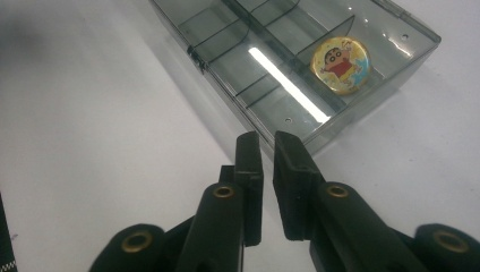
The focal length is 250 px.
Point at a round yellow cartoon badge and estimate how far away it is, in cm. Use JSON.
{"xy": [341, 59], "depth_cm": 17.9}
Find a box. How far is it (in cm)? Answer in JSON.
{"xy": [250, 41], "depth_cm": 22.1}
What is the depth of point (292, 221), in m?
0.08
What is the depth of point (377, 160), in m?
0.17
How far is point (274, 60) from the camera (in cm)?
21.2
